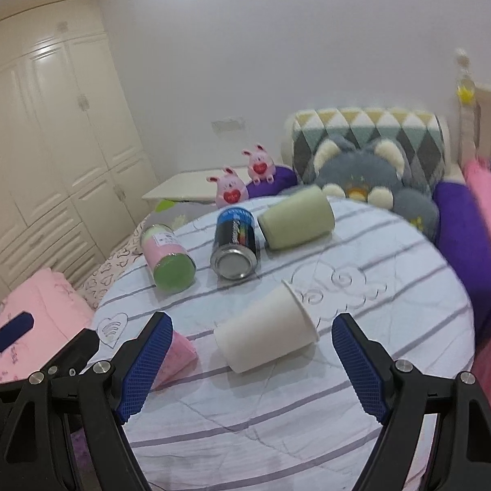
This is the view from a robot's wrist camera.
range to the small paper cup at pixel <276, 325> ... 21.4 centimeters
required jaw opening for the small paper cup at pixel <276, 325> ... 5.7 centimeters
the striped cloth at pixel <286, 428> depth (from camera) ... 17.9 centimeters
